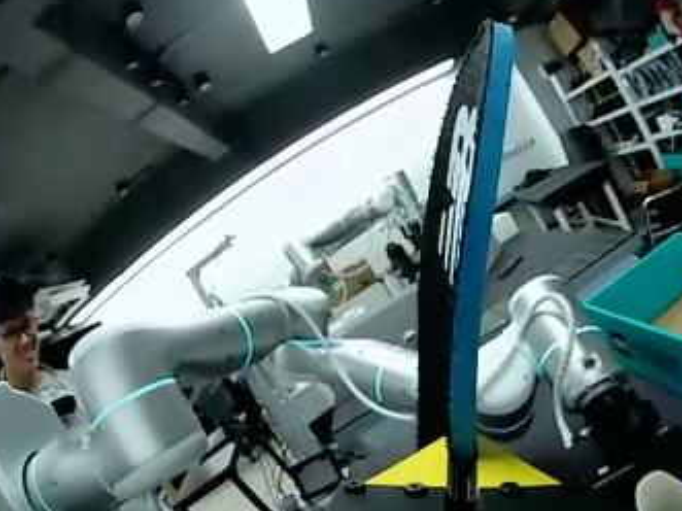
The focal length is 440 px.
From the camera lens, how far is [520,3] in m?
4.201

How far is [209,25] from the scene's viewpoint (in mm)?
3122

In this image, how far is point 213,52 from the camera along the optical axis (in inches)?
139.83

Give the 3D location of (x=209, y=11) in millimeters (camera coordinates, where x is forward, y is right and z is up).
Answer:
(2936, -1165, 1877)

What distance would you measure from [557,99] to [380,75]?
2.128 metres

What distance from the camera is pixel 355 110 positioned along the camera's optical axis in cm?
481.0

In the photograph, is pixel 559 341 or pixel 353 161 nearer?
pixel 559 341

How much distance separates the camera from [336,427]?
53.96 inches

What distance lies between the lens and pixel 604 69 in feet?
11.641

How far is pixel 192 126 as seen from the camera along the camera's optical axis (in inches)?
152.59

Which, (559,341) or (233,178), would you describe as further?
(233,178)

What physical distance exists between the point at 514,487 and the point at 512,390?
1.575 feet

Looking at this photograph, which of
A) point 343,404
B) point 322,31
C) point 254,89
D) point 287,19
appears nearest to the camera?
point 343,404

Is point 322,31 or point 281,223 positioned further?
point 281,223

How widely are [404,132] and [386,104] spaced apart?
16.61 inches

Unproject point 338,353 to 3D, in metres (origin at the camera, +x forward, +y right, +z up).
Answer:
(0.710, -0.007, -0.161)

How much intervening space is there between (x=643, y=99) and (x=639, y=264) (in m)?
3.451

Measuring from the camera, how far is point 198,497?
5.620ft

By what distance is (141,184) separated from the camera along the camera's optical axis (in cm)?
505.0

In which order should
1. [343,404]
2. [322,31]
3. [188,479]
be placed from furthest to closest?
[322,31], [188,479], [343,404]

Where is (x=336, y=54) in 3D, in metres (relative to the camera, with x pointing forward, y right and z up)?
(4.786, -0.169, 2.362)

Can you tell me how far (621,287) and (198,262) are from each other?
1994 millimetres

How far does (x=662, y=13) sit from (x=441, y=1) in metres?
2.948
